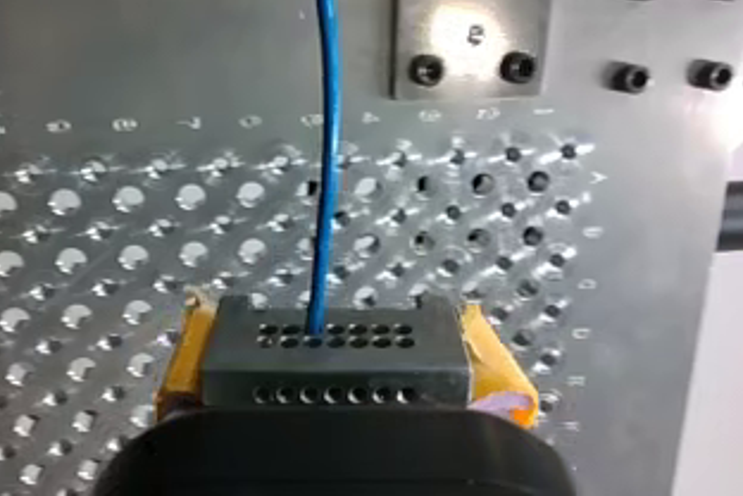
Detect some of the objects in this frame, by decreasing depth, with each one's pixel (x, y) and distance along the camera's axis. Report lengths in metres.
black screw: [703, 75]; 0.246 m
black screw: [632, 79]; 0.243 m
black screw: [517, 67]; 0.233 m
black screw: [425, 70]; 0.229 m

